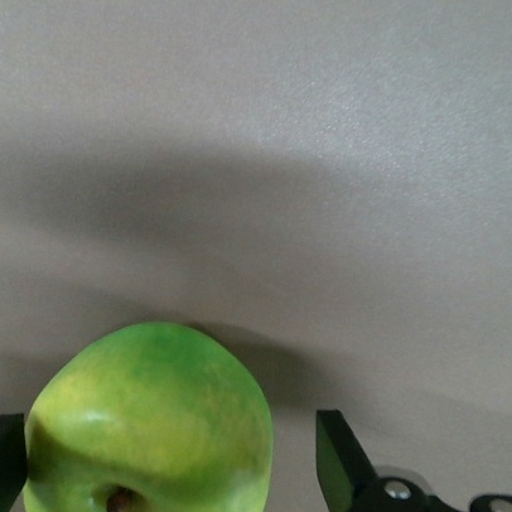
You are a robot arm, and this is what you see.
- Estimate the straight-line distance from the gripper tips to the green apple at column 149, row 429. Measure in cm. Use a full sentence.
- The straight-line distance between the gripper tips and the green apple at column 149, row 429 is 3.2 centimeters.
